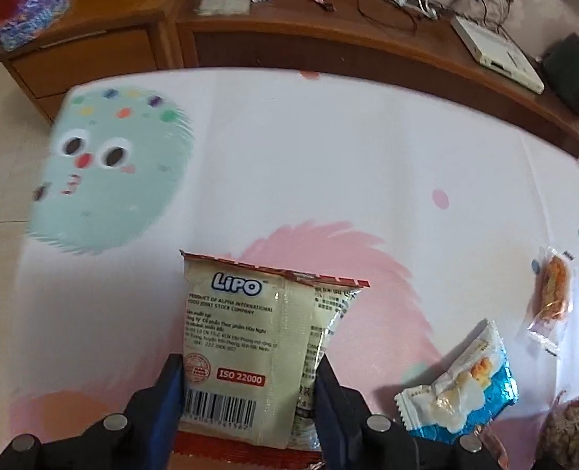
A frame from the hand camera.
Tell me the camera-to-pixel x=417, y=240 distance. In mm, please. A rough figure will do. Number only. 160
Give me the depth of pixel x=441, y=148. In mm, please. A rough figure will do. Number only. 186
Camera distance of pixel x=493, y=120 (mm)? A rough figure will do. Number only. 211
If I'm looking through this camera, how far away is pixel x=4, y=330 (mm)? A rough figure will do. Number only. 637
